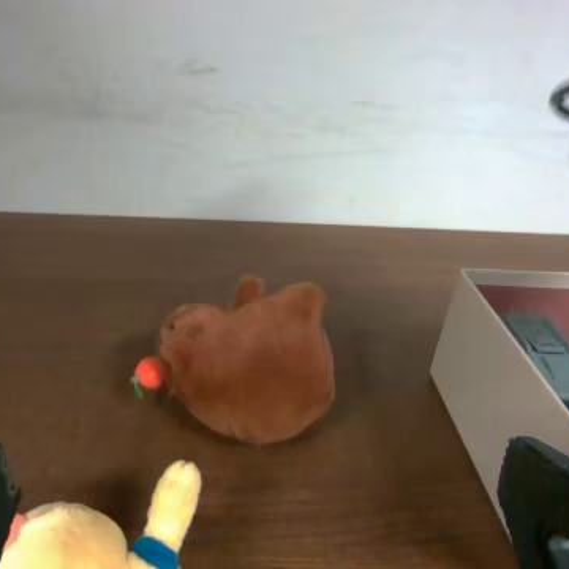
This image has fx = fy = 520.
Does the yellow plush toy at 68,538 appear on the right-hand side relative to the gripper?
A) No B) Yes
A) No
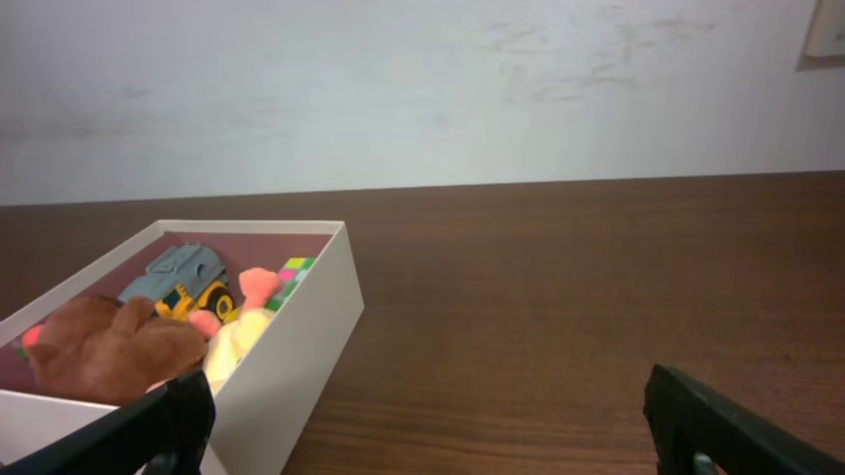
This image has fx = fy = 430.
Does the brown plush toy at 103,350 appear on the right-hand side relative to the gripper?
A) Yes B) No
B) No
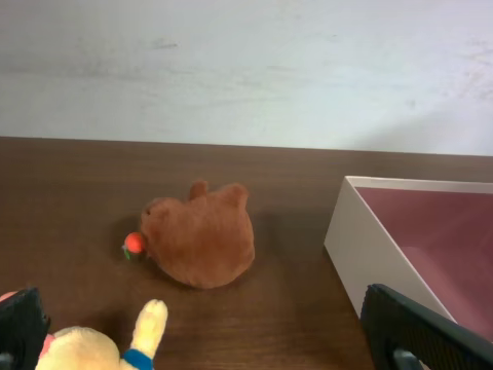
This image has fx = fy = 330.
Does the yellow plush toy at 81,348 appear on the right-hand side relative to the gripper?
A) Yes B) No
B) No
